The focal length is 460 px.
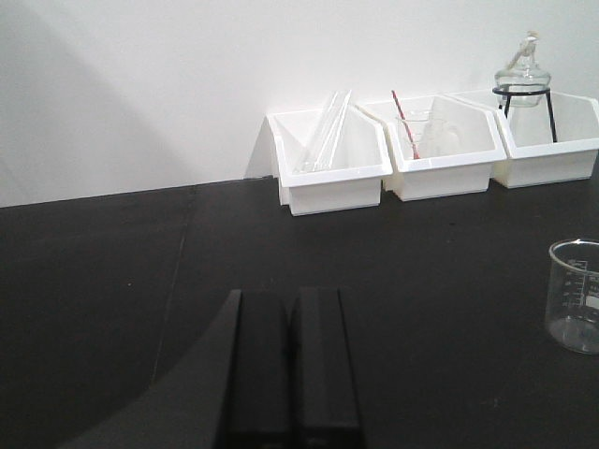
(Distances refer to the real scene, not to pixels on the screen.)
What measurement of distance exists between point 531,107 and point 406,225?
0.984ft

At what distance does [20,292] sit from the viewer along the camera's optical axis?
0.512 meters

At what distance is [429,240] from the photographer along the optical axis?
547mm

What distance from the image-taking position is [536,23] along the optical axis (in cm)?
81.0

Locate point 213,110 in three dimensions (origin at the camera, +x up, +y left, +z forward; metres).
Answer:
(0.158, 0.130, 0.790)

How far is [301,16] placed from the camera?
29.72 inches

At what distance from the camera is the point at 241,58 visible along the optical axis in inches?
30.16

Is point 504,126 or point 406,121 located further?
point 406,121

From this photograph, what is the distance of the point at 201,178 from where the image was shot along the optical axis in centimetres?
82.8

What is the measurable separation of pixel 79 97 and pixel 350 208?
475mm

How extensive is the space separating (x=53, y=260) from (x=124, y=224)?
0.375 ft

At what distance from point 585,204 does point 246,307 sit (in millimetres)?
633

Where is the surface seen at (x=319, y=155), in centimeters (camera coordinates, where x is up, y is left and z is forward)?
(8.1, -5.0, 78.6)

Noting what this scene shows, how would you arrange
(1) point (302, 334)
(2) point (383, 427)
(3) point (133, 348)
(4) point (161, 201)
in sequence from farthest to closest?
(4) point (161, 201) → (3) point (133, 348) → (2) point (383, 427) → (1) point (302, 334)

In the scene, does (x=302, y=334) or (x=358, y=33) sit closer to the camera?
(x=302, y=334)

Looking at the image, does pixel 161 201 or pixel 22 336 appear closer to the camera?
pixel 22 336

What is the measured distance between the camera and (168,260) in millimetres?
556

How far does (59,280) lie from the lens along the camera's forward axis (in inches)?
20.93

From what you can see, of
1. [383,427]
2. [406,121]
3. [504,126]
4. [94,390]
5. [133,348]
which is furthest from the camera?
[406,121]

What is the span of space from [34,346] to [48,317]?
46 mm

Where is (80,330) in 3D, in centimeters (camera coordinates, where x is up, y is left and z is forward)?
(-11.9, 19.6, 43.4)

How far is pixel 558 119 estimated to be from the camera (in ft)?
2.407

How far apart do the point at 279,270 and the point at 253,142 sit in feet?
1.187
